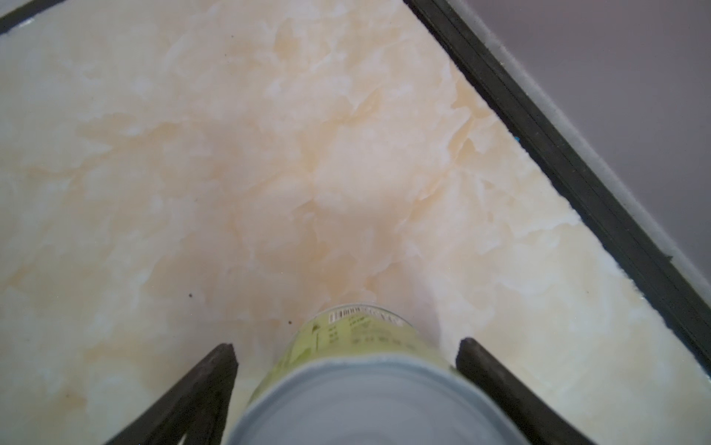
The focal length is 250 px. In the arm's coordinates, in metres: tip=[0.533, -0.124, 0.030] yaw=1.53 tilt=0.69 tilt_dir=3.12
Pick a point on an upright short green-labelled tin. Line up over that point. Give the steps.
Upright short green-labelled tin: at (366, 401)
Spot straight below the gripper: (342, 353)
Offset right in the image ~ 0.006 m
Offset up in the image ~ 0.004 m
Image right, in the arm's axes = (cos(yaw), sin(yaw)) = (cos(1.53), sin(1.53)) = (0.041, 0.999)
Image up, in the arm's axes = (-sin(yaw), cos(yaw)) = (-0.999, 0.041)
Move = offset right * image right + offset up * image up = 0.006 * (0.041, 0.999) + 0.004 * (-0.999, 0.041) = (-0.004, 0.006) m
New position = tip + move = (0.533, -0.124) + (-0.004, 0.006) = (0.529, -0.118) m
Distance to move = sqrt((-0.004)**2 + 0.006**2) = 0.007 m
Already lined up (within 0.02 m)? 0.007 < 0.02, so yes
